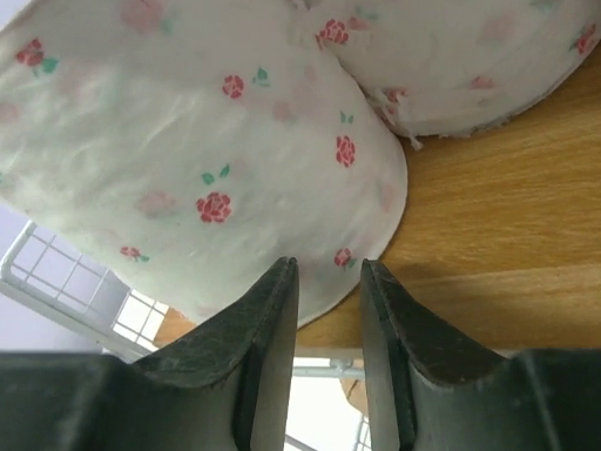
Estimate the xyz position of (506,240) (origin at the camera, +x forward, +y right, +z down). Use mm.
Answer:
(139, 58, 4)

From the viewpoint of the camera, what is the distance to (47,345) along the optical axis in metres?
0.75

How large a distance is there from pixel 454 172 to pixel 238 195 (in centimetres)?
7.4

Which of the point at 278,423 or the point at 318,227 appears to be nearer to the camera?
the point at 278,423

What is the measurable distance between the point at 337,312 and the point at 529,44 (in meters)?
0.10

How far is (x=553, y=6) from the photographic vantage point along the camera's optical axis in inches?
5.61

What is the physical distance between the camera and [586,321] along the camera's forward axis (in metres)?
0.11

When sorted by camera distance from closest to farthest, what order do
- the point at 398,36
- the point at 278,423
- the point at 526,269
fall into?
the point at 278,423 < the point at 526,269 < the point at 398,36

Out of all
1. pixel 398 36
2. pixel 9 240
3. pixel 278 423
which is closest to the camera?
pixel 278 423

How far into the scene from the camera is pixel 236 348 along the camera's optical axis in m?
0.08

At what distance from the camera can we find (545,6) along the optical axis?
142mm

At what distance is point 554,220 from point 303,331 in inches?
3.39

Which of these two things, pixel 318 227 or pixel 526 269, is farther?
pixel 318 227

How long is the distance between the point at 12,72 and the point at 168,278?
0.07 meters

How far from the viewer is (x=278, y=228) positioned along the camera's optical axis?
0.15 meters

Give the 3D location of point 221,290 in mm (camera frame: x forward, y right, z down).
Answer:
(160, -24, 20)

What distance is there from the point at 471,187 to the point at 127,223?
0.10 meters

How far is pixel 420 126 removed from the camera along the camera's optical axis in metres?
0.18

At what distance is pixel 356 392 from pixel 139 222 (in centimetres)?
19.9

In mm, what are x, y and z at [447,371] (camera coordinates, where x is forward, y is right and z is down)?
(70, 21, 20)

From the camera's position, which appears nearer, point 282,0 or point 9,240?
point 282,0

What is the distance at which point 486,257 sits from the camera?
0.14 meters

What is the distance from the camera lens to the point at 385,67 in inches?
6.35
